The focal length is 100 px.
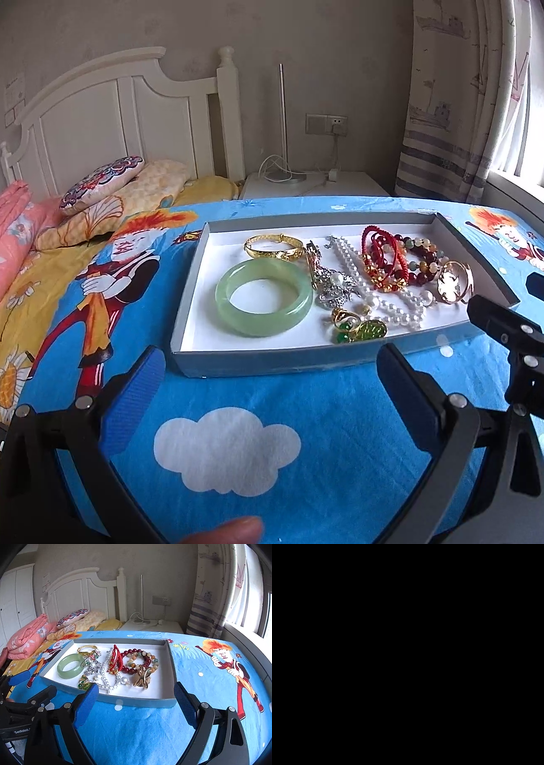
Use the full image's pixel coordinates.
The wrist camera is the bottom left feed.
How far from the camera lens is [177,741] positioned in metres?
0.102

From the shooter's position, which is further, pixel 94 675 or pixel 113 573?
pixel 113 573

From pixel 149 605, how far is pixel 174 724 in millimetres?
1035

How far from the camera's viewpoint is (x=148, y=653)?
0.784 ft

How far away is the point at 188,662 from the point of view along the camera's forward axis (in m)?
0.240

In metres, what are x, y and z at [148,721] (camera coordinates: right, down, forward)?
(0.017, 0.096, 0.134)

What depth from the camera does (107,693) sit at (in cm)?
17.0

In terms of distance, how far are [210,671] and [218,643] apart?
0.204 meters

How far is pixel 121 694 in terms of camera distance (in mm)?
172

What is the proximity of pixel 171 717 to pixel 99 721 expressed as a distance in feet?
0.366

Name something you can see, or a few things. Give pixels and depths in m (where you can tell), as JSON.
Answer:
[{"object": "silver brooch", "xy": [93, 669], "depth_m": 0.215}, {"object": "gold bangle", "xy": [87, 650]}, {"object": "gold cuff", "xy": [144, 677], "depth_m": 0.169}, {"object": "pearl necklace", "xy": [105, 679]}, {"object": "green jade bangle", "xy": [70, 666]}, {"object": "shallow grey tray", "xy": [171, 663], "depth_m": 0.199}]

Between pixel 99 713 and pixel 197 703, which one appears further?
pixel 99 713

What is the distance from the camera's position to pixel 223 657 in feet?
0.819

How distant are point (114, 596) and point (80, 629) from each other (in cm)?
49.1

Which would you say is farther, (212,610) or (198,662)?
(212,610)

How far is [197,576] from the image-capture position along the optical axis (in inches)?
21.27

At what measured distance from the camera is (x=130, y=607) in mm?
1000

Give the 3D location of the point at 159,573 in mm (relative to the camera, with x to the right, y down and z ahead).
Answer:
(219, -794, 742)
